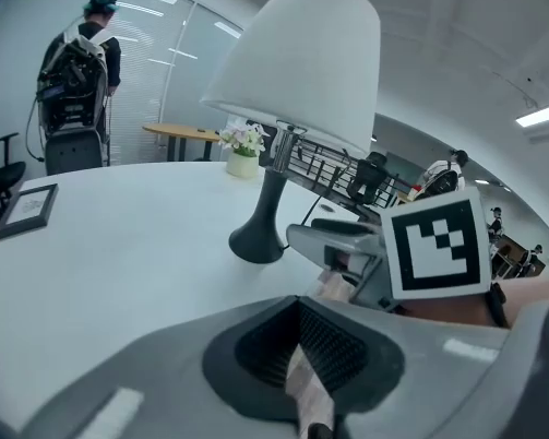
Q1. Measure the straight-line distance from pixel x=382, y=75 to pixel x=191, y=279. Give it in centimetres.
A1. Roughly 397 centimetres in a straight line.

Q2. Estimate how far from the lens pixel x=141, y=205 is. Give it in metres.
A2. Looks like 0.27 metres.

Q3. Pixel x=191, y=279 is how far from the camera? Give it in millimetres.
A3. Estimated at 190 millimetres.

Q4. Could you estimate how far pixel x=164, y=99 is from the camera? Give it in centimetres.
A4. I'd say 156 centimetres.

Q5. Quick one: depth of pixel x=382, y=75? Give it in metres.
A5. I'd say 2.08 metres.

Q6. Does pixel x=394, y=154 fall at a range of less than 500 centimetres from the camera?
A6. yes

